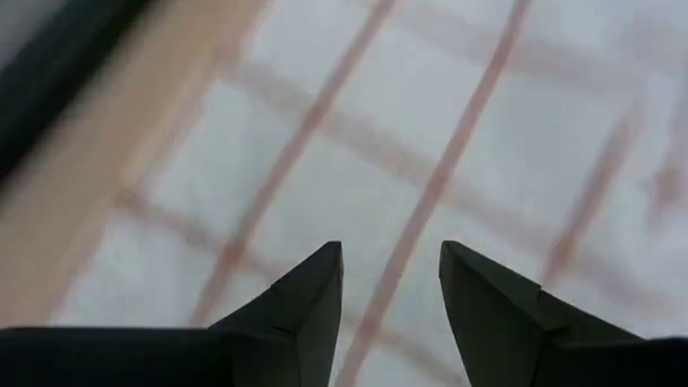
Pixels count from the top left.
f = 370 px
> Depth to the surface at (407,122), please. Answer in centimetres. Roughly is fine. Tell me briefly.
Seen from the camera, the surface at (407,122) lies at a depth of 16 centimetres.
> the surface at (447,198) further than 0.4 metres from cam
No
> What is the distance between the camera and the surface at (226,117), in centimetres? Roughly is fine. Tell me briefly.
From the lens, the surface at (226,117) is about 16 centimetres away.
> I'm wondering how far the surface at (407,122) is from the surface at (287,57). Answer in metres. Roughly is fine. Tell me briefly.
As the crow flies, the surface at (287,57) to the surface at (407,122) is 0.06 metres.
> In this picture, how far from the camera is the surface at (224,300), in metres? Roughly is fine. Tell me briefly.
The depth of the surface at (224,300) is 0.14 metres.
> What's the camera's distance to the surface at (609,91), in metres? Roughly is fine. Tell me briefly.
The surface at (609,91) lies at roughly 0.18 metres from the camera.
